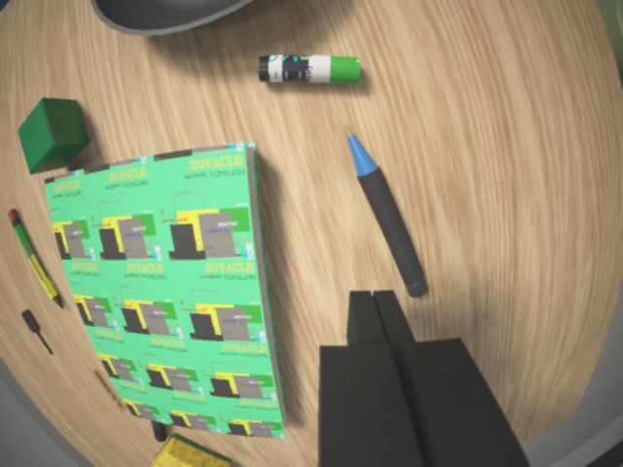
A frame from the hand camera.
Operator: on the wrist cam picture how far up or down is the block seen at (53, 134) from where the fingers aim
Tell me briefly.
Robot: I'd say 8.0cm up.
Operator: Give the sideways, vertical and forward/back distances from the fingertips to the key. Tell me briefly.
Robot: 32.5cm to the left, 9.9cm down and 5.8cm forward, gripper frame.
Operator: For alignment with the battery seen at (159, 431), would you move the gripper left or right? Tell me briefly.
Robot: Left!
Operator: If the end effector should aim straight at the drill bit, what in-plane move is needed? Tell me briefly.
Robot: Roughly 23.3cm to the left and 15.8cm down.
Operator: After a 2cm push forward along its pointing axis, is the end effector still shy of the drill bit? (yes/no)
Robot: Yes
